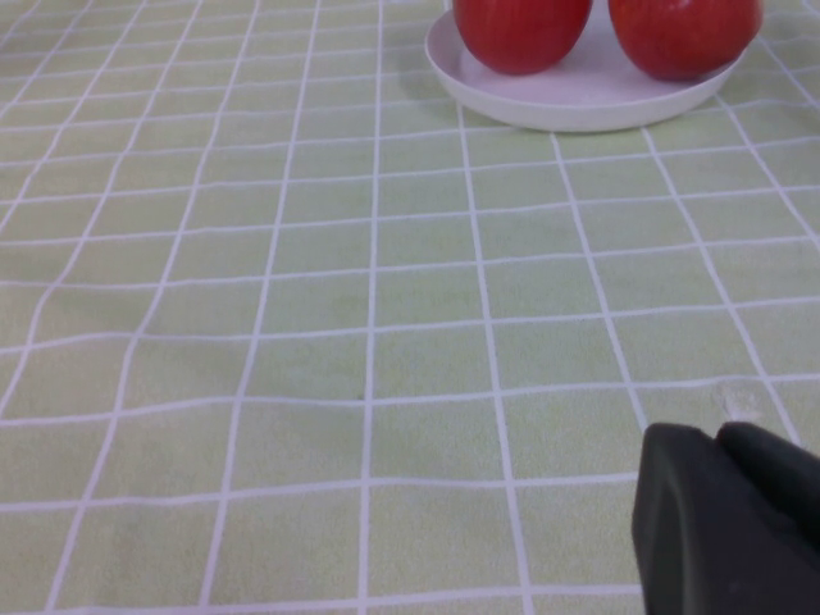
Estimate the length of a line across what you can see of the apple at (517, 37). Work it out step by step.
True size ≈ 7.0 cm
Opposite edges: (463, 37), (578, 37)
Size in pixels = 578 - 463 = 115 px
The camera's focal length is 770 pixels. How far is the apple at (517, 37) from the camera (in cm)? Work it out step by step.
Depth = focal length · true size / size in pixels = 770 · 7.0 / 115 = 46.9 cm
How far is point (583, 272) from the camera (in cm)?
36.0
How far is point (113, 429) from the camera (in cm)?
31.9
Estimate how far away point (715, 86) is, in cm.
44.5
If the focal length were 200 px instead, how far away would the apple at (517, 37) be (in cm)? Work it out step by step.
Depth = focal length · true size / size in pixels = 200 · 7.0 / 115 = 12.2 cm
